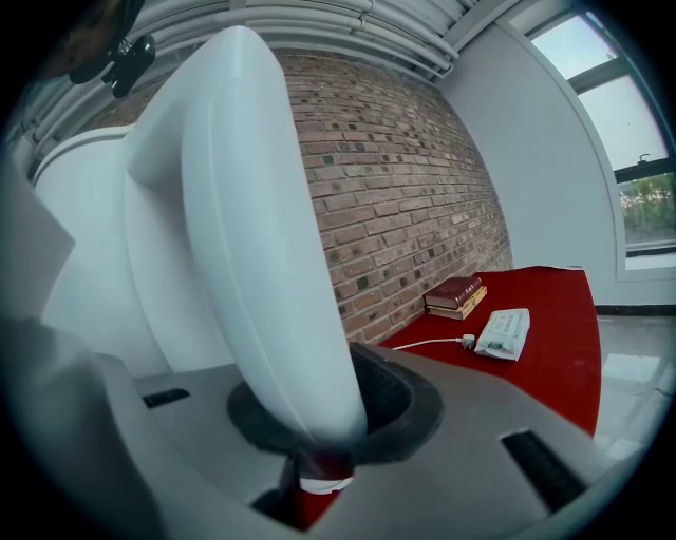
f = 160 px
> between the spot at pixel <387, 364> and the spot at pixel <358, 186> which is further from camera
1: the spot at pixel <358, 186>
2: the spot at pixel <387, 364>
1
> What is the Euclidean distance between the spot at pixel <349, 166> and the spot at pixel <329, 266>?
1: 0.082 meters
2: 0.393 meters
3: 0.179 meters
2
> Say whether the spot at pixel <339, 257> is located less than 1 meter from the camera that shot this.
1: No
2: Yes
2
